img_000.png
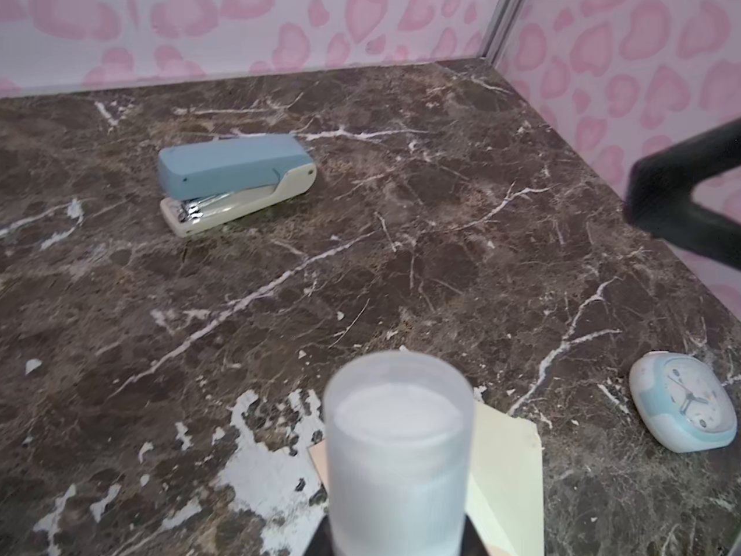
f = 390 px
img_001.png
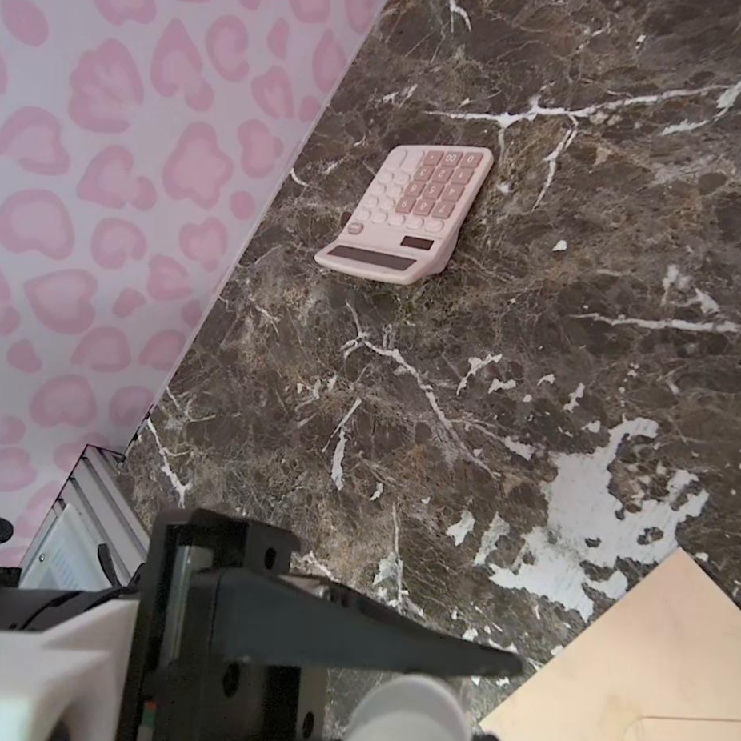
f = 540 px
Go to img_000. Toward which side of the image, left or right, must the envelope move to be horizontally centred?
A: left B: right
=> A: left
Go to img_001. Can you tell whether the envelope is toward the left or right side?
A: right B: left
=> A: right
